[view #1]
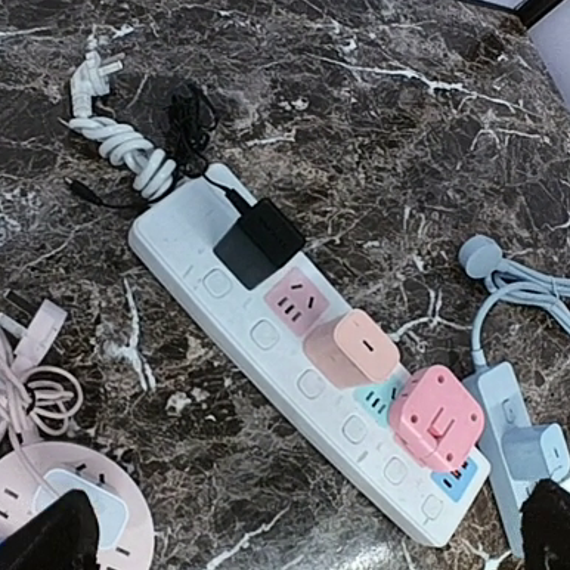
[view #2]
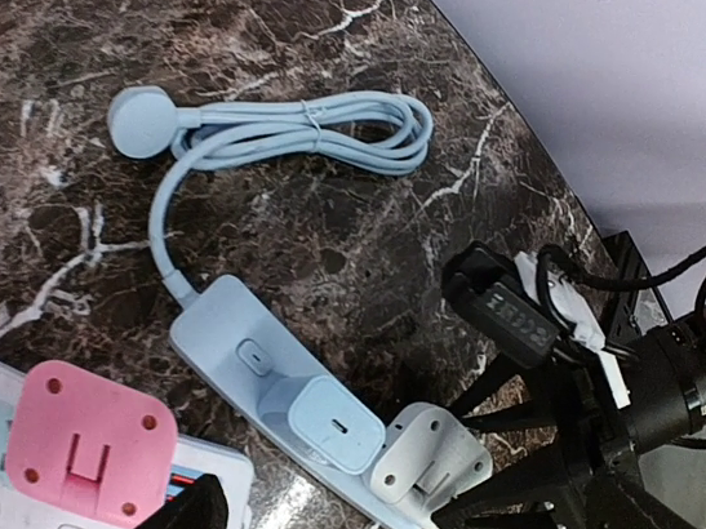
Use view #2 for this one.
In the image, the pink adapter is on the left.
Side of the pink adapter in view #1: right.
